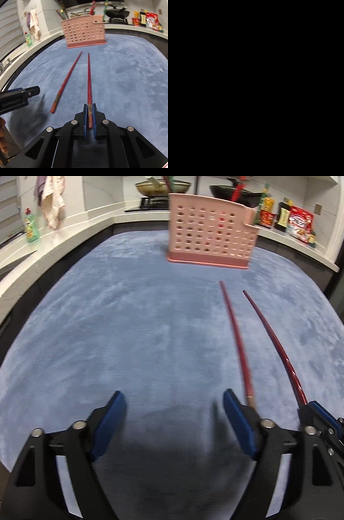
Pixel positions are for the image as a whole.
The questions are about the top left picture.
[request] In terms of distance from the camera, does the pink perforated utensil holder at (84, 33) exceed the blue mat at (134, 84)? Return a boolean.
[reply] true
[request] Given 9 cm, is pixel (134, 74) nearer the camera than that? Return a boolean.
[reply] false
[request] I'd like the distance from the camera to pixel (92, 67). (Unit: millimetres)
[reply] 206 mm
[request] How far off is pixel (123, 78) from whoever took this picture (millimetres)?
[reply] 160 mm
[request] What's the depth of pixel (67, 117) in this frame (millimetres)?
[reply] 125 mm
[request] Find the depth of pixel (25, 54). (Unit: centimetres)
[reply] 38.4 cm
